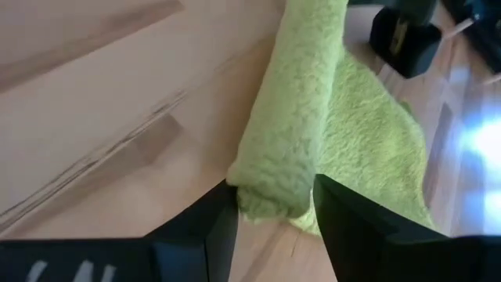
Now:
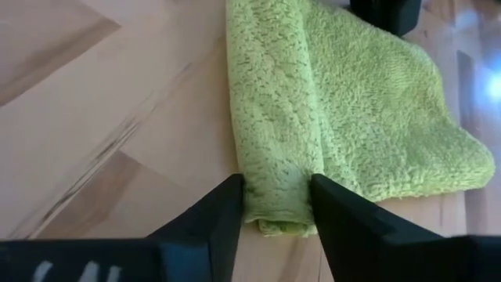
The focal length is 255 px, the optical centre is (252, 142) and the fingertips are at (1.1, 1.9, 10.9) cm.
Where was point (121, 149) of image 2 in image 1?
[171, 112]
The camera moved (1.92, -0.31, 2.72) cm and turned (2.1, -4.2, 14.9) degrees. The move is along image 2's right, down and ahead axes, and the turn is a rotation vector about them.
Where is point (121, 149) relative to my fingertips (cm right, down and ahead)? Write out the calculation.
Match in image 1: (171, 112)
Lens distortion: small
Without the rotation = (171, 112) rotated by (-2.1, 4.2, -14.9) degrees = (187, 141)
Shift in x = 187 - 121 = 66 px
Pixels from centre = 187 - 252 = -65 px
Depth = (focal length * move right - pixels from centre * move ahead) / shift = (255 * 1.92 - (-65) * 2.72) / 66 = (489.6 - (-176.8)) / 66 = 666.4 / 66 = 10.1 cm
Right of the camera = (x - centre x) * depth / focal length = (121 - 252) * 10.1 / 255 = -5.2 cm
Down from the camera = (y - centre y) * depth / focal length = (149 - 142) * 10.1 / 255 = 0.3 cm
From the fingertips = (right, down, depth) - fingertips = (-5.2, 0.3, 10.1) - (1.1, 1.9, 10.9) = (-6.3, -1.6, -0.8) cm
Would the fingertips close on that exact spot? no
